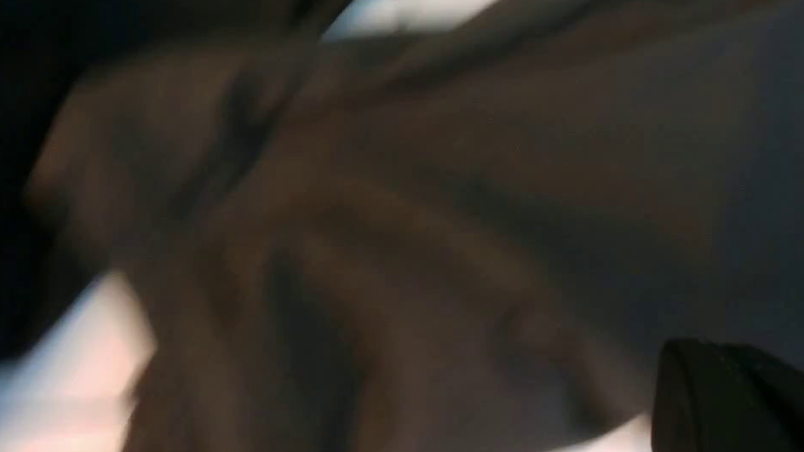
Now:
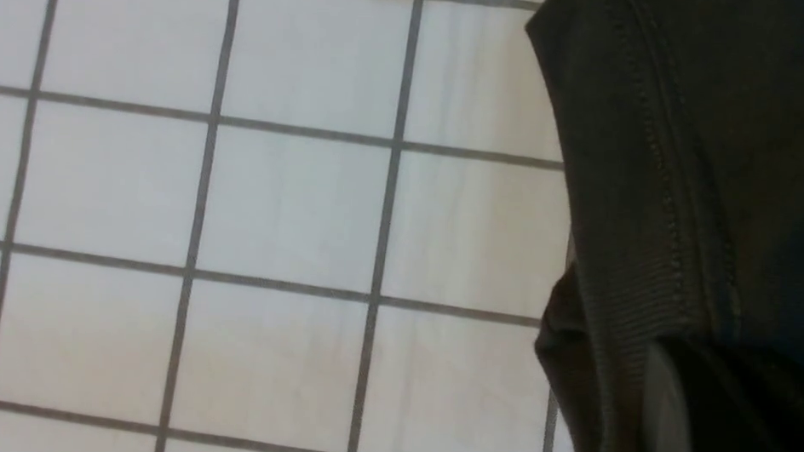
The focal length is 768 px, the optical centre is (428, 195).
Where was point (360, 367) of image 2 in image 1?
out of view
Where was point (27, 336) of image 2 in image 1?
out of view
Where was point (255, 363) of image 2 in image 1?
out of view
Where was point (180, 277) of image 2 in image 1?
out of view
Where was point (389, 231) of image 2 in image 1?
out of view
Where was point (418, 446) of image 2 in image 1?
out of view
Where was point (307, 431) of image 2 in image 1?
out of view
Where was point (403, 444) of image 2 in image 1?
out of view
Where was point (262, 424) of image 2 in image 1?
out of view
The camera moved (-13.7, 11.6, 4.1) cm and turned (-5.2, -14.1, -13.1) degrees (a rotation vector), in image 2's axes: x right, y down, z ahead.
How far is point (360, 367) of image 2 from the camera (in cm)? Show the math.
In image 1: out of view, so can't triangulate
Depth by eye ≈ 19.7 cm
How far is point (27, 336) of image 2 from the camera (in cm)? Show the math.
In image 1: out of view, so can't triangulate
Depth by eye ≈ 20.3 cm
